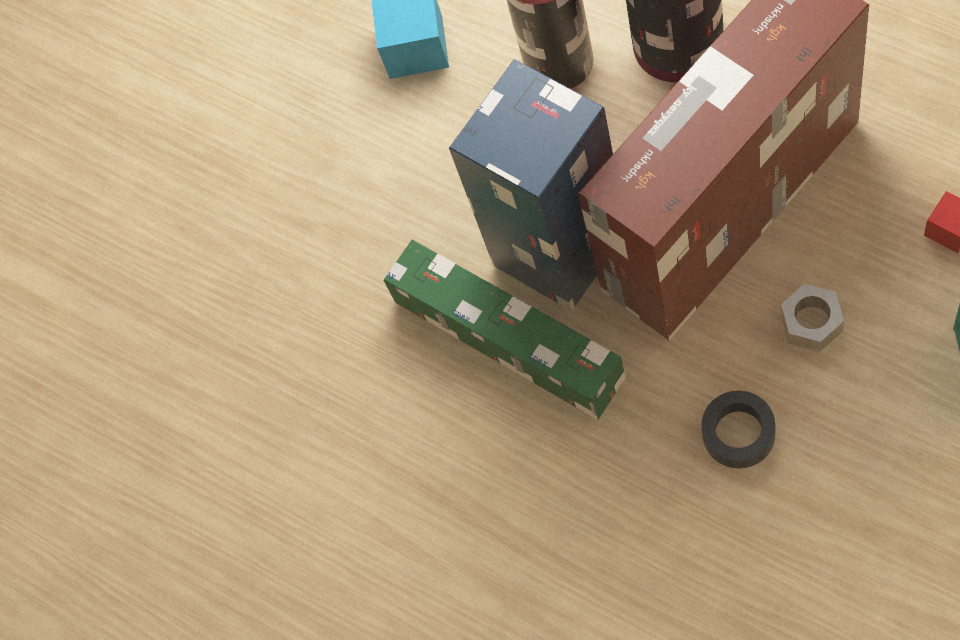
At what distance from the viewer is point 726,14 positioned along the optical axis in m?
1.33

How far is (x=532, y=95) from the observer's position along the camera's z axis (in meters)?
1.11

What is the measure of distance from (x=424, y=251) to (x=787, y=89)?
0.29 meters

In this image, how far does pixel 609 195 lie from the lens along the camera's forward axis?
1110 millimetres

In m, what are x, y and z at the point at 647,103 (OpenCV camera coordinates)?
(0.126, -0.162, 1.315)

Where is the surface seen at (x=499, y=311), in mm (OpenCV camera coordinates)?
(14, -6, 1224)

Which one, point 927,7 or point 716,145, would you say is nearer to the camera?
point 716,145

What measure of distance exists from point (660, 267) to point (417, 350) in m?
0.23

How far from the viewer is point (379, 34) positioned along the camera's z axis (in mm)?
1318

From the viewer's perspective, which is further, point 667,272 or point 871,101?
point 871,101

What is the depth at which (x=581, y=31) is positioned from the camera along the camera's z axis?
1271 millimetres

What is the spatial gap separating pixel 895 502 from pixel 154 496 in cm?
52.0

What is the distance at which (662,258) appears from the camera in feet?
3.66

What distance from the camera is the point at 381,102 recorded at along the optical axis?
1.35 metres

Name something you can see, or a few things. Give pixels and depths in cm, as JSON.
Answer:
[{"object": "cube", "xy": [410, 36], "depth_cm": 131.3}]

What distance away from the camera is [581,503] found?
47.66 inches

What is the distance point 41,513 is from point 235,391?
6.49 inches

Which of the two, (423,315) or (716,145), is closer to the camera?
(716,145)
